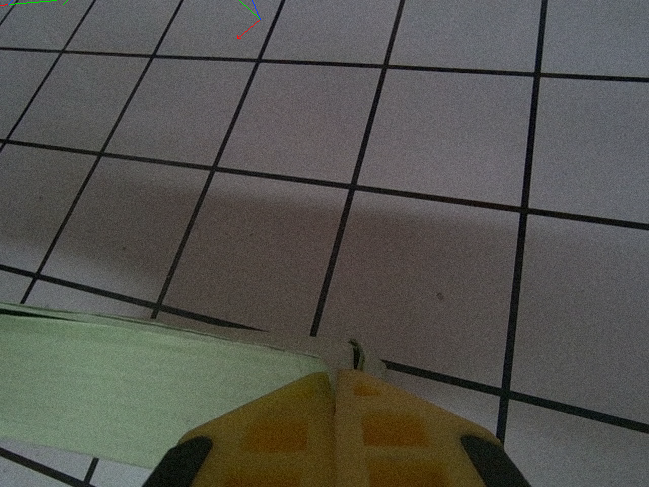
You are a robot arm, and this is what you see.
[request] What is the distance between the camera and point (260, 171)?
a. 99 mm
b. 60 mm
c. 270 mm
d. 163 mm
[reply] c
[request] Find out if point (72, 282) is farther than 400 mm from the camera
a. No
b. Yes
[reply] a
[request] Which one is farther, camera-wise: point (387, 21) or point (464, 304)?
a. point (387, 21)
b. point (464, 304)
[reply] a
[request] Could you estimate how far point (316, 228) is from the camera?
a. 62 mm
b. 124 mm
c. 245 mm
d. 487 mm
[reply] c
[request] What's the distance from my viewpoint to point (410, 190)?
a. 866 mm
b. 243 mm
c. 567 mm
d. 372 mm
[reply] b
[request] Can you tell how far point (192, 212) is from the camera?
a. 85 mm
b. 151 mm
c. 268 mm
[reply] c
